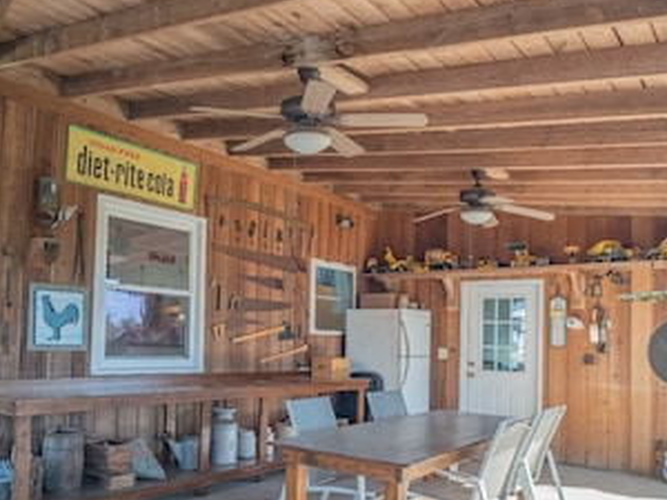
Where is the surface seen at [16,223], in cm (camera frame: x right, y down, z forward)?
(-221, -17, 480)

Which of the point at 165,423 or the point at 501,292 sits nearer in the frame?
the point at 165,423

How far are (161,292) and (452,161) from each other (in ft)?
8.95

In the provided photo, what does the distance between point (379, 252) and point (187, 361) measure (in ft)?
11.3

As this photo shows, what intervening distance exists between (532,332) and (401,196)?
2.09 meters

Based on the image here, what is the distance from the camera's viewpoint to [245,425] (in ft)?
21.1

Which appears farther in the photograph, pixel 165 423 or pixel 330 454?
pixel 165 423

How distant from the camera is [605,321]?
7231mm

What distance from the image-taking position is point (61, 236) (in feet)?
16.6

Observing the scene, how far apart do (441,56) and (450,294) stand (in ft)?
14.6

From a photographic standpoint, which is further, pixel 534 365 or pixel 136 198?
pixel 534 365

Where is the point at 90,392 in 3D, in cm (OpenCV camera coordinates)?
(-168, 99, 464)

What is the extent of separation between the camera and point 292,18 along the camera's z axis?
374 cm

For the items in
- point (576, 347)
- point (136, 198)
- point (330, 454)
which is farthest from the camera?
point (576, 347)

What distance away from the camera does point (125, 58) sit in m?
4.63

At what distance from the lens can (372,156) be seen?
6067mm

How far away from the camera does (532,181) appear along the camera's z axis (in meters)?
6.32

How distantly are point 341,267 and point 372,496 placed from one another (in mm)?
3789

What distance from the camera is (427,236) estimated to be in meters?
8.60

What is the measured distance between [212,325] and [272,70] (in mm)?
2916

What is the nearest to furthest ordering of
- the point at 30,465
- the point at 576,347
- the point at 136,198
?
the point at 30,465 < the point at 136,198 < the point at 576,347

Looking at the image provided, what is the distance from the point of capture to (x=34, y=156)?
4962 mm

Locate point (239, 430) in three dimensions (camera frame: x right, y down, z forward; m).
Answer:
(-0.87, 1.66, 6.17)
